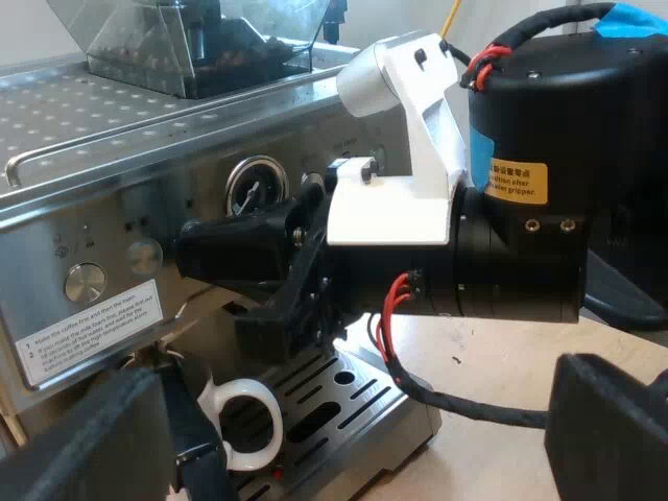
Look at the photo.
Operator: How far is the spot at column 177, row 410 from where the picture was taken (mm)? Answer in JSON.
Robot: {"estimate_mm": 323}
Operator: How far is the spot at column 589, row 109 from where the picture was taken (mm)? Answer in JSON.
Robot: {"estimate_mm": 196}
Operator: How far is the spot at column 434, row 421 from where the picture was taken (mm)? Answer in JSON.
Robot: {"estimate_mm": 550}
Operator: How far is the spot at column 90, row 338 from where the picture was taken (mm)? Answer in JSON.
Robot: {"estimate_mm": 301}
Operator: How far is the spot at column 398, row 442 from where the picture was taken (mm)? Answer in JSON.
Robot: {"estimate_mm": 519}
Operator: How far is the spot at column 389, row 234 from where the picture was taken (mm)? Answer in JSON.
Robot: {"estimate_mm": 251}
